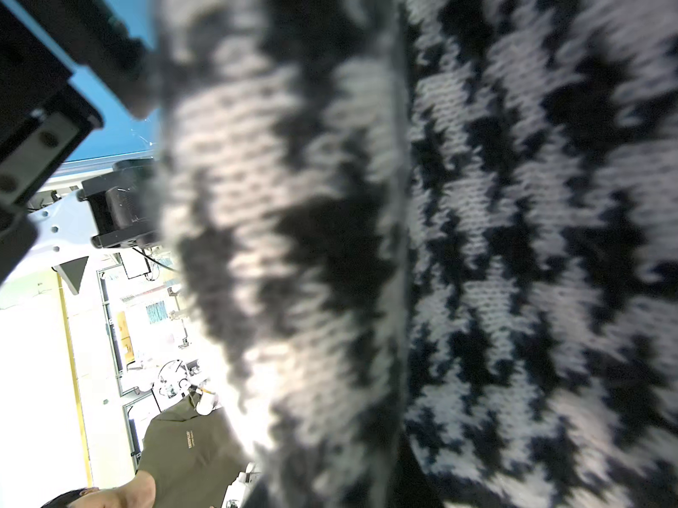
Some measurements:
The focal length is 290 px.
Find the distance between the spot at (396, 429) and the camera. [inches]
2.8 in.
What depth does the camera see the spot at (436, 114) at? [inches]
2.9 in.
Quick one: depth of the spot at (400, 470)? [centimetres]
6.6 cm.
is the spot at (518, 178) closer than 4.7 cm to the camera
No.
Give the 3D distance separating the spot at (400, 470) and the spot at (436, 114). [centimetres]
8.1 cm.
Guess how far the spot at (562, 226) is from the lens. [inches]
2.5 in.
